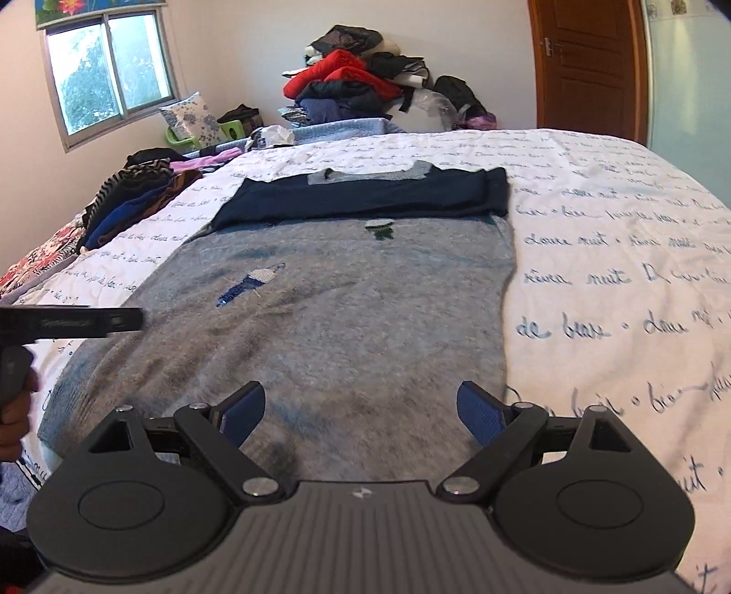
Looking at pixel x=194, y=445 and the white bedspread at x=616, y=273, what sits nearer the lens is pixel x=194, y=445.
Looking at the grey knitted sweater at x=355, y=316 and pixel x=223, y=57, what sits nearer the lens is the grey knitted sweater at x=355, y=316.
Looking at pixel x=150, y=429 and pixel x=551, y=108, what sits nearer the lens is pixel x=150, y=429.
